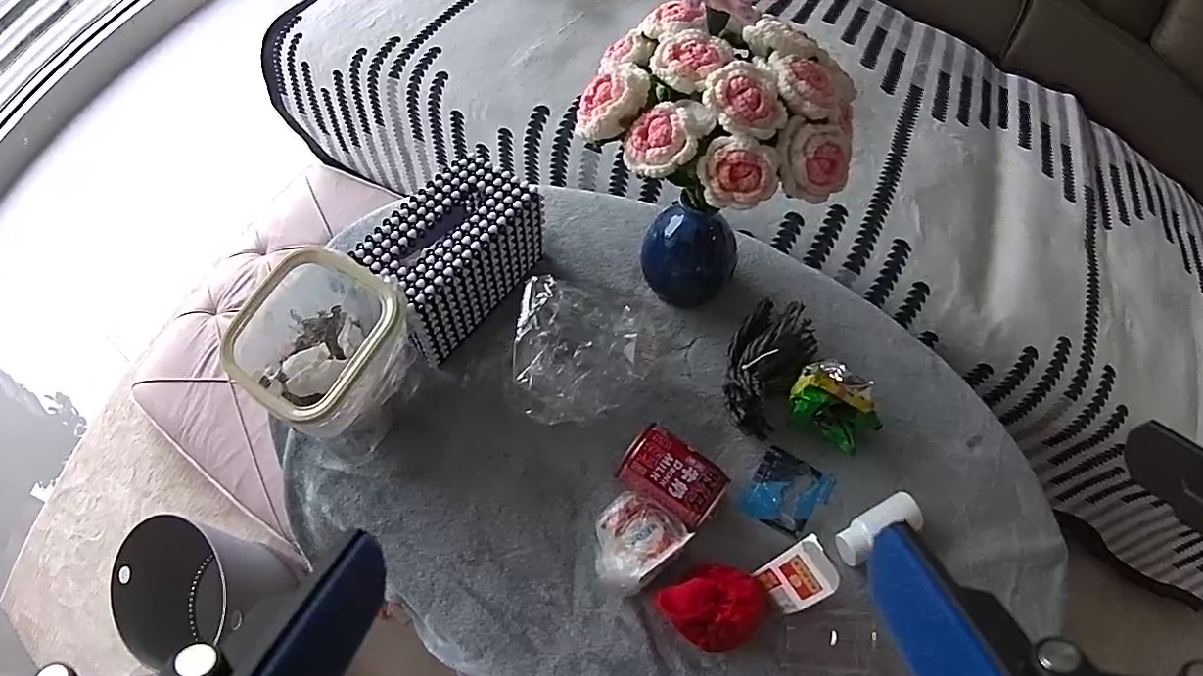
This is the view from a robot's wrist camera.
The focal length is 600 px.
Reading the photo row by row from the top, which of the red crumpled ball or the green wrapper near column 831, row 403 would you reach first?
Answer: The green wrapper
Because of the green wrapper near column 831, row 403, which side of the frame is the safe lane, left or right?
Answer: Left
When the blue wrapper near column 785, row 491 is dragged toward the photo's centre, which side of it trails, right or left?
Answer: Right
